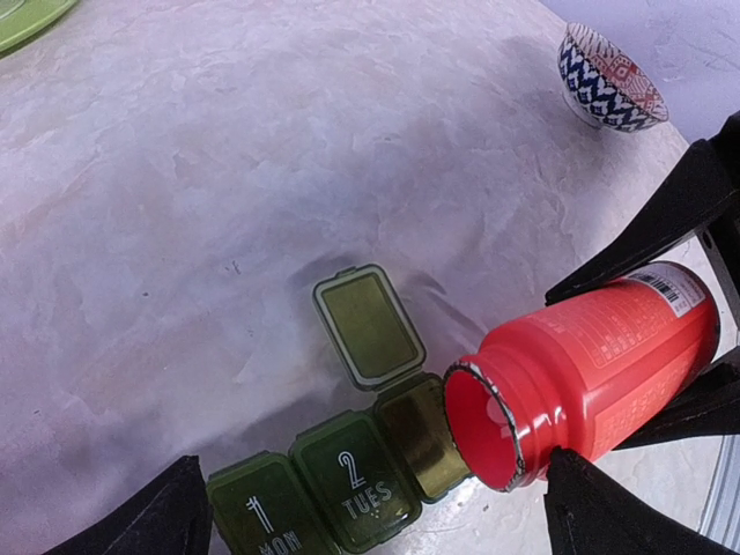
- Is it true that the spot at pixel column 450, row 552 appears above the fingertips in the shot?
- no
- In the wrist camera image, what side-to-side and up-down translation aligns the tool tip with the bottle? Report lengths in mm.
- 50 millimetres to the right / 25 millimetres up
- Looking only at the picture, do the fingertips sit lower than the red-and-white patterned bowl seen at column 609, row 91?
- yes
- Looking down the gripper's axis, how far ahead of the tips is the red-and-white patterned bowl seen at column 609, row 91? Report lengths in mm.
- around 217 millimetres
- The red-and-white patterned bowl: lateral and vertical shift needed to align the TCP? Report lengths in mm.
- 176 millimetres to the right / 103 millimetres up
